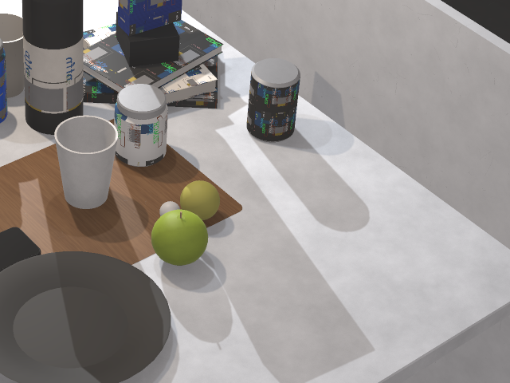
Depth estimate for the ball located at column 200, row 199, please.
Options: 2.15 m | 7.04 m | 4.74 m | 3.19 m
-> 2.15 m
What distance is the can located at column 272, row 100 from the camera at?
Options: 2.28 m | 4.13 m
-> 2.28 m
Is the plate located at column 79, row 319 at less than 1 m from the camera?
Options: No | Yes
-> No
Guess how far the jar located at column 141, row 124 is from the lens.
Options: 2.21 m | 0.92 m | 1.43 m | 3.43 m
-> 2.21 m
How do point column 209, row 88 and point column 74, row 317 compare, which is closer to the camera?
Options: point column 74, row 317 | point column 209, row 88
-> point column 74, row 317
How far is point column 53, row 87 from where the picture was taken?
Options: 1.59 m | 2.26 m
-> 2.26 m
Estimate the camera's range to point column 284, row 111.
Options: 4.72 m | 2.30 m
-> 2.30 m
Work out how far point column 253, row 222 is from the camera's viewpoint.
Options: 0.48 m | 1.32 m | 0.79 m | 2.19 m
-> 2.19 m
